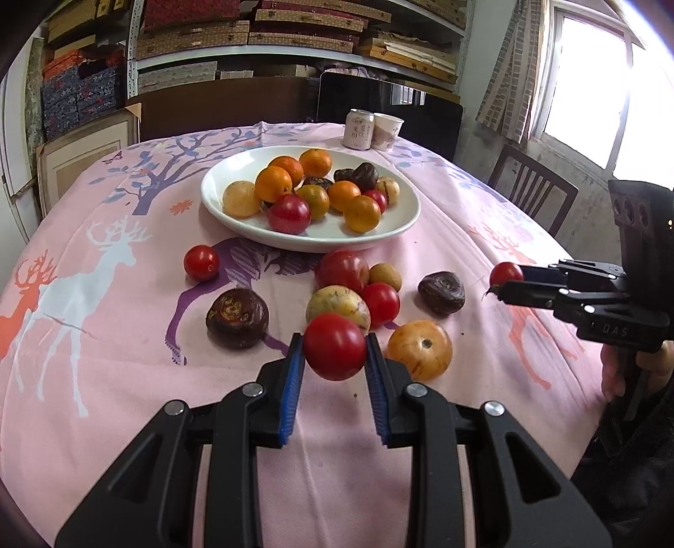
Prompt: What's the camera depth reading for the point at <482, 284> in inches? Roughly is fine.
Response: 9 in, roughly.

Prompt: How far away does the point at <328, 341> sit from the point where this was shot in inches? Roughly is fine.
Response: It's about 4 in away.

Prompt: Which one's nearer, the point at <300, 262> or the point at <259, 301>?
Response: The nearer one is the point at <259, 301>.

Prompt: distance camera the point at <314, 483>
Report lengths in inches. Roughly is fine.
Response: 4 in, roughly.

Prompt: What depth does the camera see the point at <398, 414> at in inches? Roughly is fine.
Response: The depth is 3 in.

Prompt: How far is the point at <217, 368> from where the picture was taken in inches? Roughly is fine.
Response: Around 6 in.

